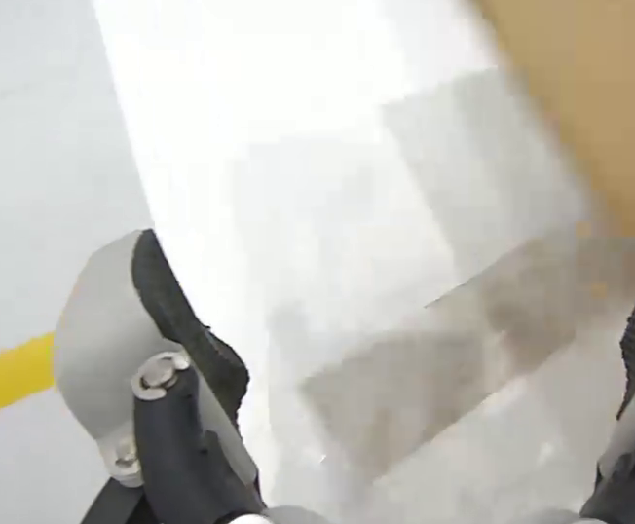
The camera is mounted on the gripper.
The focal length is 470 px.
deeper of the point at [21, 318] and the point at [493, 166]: The point at [21, 318]
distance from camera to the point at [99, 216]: 99.2 cm
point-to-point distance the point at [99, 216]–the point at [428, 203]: 90.4 cm
